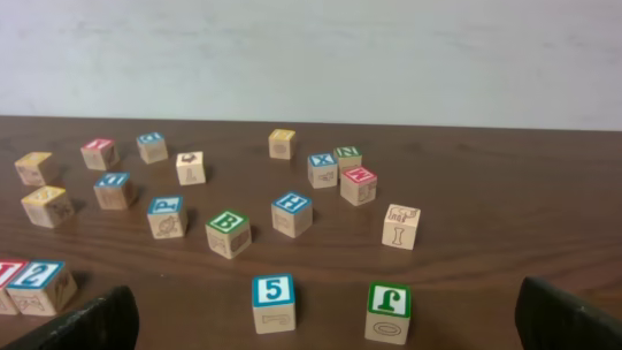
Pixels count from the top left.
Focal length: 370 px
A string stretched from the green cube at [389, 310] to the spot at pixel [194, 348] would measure 142 mm.
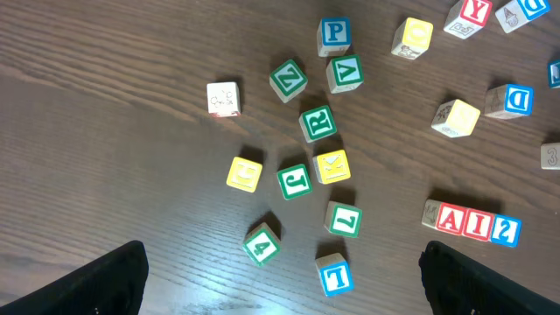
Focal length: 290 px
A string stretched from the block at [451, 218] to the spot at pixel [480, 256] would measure 79 mm.
